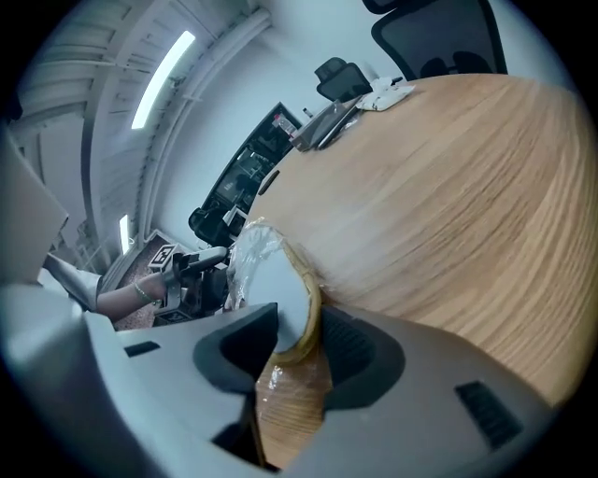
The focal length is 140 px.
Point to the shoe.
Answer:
[285,299]

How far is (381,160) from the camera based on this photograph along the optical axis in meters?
0.161

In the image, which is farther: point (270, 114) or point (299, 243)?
point (270, 114)

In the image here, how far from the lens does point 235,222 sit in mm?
2139

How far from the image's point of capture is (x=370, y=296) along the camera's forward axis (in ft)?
0.306

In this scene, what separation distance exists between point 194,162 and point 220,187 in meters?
0.780

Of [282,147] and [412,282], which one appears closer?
[412,282]

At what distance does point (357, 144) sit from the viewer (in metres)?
0.236

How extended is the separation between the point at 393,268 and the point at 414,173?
0.102 metres

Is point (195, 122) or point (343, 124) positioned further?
point (195, 122)

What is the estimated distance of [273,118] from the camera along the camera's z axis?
7.178 ft

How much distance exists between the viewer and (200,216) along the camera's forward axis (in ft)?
4.718

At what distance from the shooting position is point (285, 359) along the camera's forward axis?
0.284 feet

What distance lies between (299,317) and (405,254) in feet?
0.294

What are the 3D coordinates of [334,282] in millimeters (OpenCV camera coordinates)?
(31, 42, 124)

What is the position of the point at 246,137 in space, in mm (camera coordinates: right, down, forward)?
(-1030, -1915, 2307)

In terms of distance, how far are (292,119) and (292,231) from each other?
9.748ft

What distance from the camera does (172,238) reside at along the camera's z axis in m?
3.612
